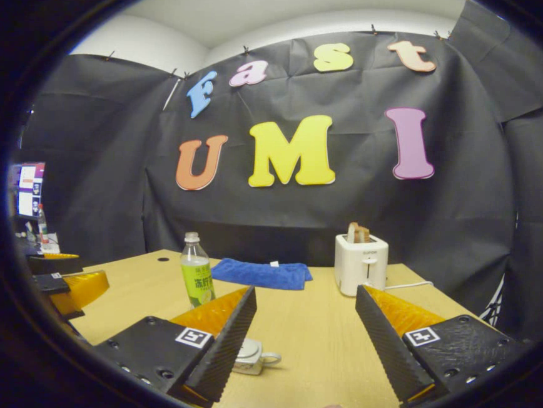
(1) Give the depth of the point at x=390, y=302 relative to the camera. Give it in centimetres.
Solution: 9.8 cm.
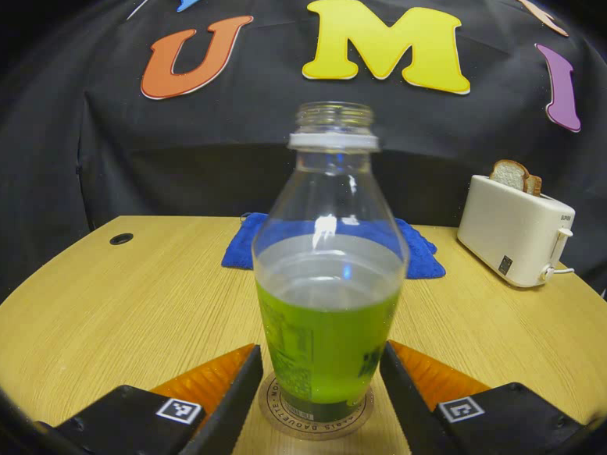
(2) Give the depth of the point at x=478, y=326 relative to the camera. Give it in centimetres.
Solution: 20.1 cm.
